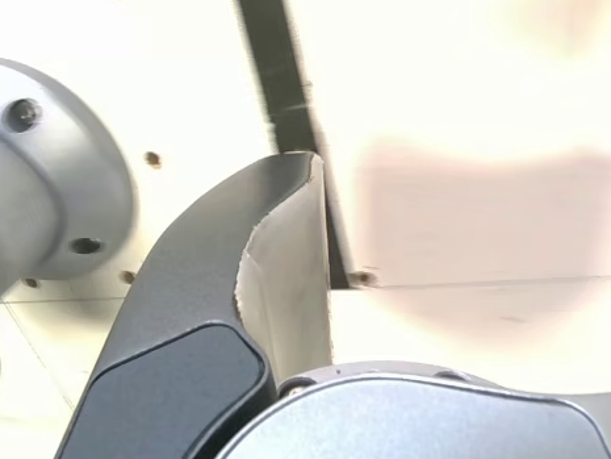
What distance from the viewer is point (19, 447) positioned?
0.368m

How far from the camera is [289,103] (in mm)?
190

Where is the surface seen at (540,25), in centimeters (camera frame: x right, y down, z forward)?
(7.6, -6.6, 16.0)

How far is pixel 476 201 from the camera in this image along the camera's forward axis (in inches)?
7.82

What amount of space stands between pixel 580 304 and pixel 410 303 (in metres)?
0.071

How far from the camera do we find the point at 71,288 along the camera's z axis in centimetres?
26.8

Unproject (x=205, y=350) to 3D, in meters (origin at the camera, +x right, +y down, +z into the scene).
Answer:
(-0.014, 0.016, 0.071)

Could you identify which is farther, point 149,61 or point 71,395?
point 71,395

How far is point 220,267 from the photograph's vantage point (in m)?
0.084

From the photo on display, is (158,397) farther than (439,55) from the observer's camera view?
No

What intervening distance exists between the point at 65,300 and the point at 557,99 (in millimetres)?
251

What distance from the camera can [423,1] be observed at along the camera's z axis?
0.163m

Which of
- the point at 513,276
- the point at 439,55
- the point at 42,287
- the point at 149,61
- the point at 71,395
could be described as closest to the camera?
the point at 439,55

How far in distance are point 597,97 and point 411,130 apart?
6.3cm

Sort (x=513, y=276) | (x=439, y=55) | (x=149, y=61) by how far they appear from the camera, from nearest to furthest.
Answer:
(x=439, y=55), (x=149, y=61), (x=513, y=276)

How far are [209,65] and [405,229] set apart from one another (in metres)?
0.101

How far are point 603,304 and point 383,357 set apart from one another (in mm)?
101

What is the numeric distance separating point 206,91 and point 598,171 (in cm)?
14.8

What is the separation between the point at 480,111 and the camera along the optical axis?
179mm

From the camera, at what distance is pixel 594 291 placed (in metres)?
0.211

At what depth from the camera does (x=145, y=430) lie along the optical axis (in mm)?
63

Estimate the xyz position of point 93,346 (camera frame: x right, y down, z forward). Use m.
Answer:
(-0.118, 0.065, 0.291)

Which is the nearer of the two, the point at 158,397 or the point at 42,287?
the point at 158,397
